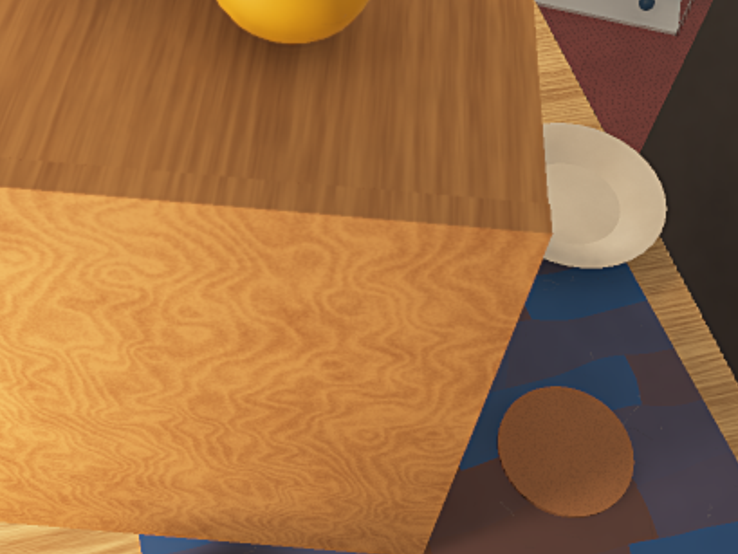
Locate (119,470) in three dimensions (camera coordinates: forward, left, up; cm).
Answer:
(51.1, 14.4, -11.1)

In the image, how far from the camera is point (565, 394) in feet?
2.271

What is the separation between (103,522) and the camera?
0.600 meters

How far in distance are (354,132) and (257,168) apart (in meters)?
0.038

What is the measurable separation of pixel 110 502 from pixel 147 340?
0.760 feet

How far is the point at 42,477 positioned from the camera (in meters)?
0.531

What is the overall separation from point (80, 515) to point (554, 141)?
518mm

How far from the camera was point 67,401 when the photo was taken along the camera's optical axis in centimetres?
43.4

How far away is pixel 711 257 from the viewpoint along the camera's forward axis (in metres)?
1.248

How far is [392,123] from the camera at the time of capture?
31.7 cm

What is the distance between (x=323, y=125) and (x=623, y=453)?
451 mm

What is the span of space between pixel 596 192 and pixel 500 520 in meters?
0.321

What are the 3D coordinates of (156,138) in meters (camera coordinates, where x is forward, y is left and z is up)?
(0.306, 0.075, 0.049)

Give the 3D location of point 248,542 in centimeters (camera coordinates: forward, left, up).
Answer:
(61.7, 8.4, -18.3)

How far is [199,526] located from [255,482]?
0.102m

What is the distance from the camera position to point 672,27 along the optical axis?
2217mm

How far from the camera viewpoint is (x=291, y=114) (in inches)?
12.44

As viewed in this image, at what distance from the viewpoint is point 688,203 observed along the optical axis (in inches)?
50.40
